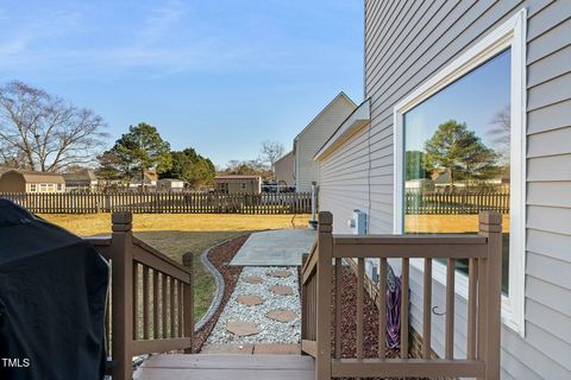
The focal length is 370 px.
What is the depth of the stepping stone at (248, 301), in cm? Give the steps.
Endpoints: (237, 299), (262, 301)
Actual size ~ 36.1 cm
Apparent size = sqrt((262 - 237)**2 + (301 - 299)**2) = 25 px
Depth = focal length * actual size / apparent size = 370 * 36.1 / 25 = 534.3 cm
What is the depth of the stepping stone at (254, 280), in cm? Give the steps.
Endpoints: (243, 279), (263, 279)
Actual size ~ 32.5 cm
Apparent size = 263 - 243 = 20 px
Depth = focal length * actual size / apparent size = 370 * 32.5 / 20 = 601.2 cm
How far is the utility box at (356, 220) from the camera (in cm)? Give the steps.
Endpoints: (357, 209), (357, 234)
Actual size ~ 38.1 cm
Apparent size = 234 - 209 = 25 px
Depth = focal length * actual size / apparent size = 370 * 38.1 / 25 = 563.9 cm
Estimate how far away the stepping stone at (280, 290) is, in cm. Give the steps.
Endpoints: (270, 289), (293, 291)
Actual size ~ 35.3 cm
Apparent size = sqrt((293 - 270)**2 + (291 - 289)**2) = 23 px
Depth = focal length * actual size / apparent size = 370 * 35.3 / 23 = 567.9 cm
